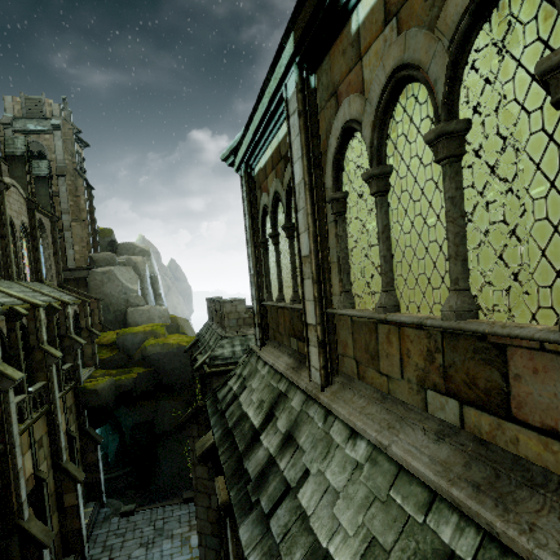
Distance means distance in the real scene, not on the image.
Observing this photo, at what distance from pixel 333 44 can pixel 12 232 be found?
32062 mm

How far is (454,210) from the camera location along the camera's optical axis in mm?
2663

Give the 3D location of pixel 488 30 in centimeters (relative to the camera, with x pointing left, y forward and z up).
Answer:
(-121, 242, 143)

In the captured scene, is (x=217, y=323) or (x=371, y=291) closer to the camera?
(x=371, y=291)

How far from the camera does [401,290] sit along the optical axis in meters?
3.68

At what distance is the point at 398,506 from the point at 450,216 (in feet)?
6.63

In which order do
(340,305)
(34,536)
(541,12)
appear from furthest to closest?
(34,536) > (541,12) > (340,305)

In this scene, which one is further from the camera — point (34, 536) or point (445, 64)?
point (34, 536)

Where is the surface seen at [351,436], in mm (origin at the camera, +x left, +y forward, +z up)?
(-674, 3773, -1475)

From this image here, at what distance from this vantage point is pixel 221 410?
8.35 m

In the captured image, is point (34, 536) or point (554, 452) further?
point (34, 536)

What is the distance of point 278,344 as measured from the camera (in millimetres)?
7700

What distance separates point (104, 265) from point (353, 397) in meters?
43.2

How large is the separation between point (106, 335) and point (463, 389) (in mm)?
39735

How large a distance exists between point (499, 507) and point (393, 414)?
52.9 inches

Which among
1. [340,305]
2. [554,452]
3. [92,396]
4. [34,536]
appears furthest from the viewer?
[92,396]

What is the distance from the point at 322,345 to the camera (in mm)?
4874

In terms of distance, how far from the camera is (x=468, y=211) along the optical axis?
269cm

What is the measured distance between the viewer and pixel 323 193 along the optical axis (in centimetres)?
483

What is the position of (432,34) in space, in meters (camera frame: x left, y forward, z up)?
(-0.99, 2.71, 1.57)

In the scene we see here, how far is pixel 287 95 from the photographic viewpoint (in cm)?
541

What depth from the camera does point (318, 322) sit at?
4882 millimetres

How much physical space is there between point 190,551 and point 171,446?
11.5m
